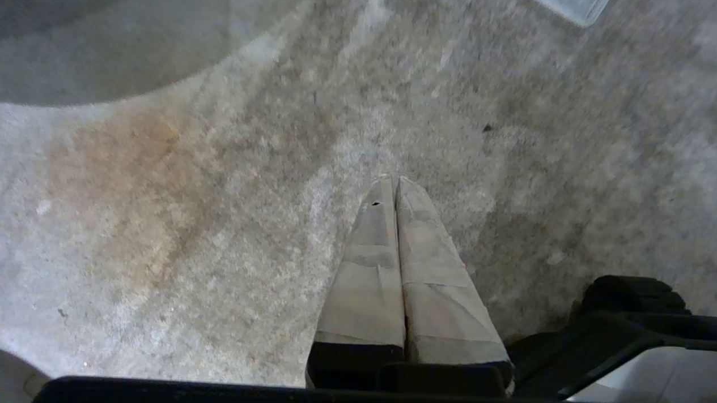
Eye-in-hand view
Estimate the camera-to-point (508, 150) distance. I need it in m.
Maybe 0.527m.
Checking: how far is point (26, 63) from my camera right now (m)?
The camera is 0.555m from point (26, 63).
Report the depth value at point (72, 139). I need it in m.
Around 0.560m.
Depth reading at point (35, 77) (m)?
I'd estimate 0.556m.
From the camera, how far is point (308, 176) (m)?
The depth is 0.544m.
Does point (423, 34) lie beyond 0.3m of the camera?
Yes.
